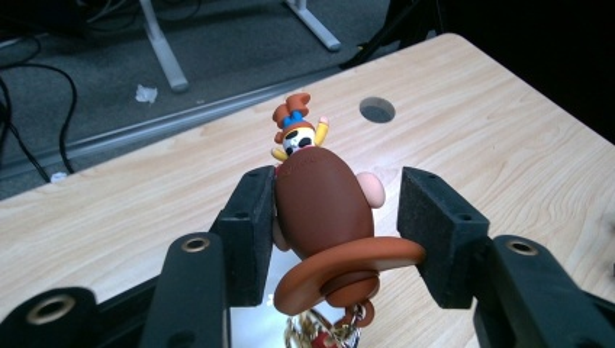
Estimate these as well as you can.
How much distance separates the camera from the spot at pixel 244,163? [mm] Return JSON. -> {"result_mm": 364}
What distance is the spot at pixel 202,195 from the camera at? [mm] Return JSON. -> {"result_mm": 337}
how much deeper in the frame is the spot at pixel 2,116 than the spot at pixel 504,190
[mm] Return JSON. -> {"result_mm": 773}
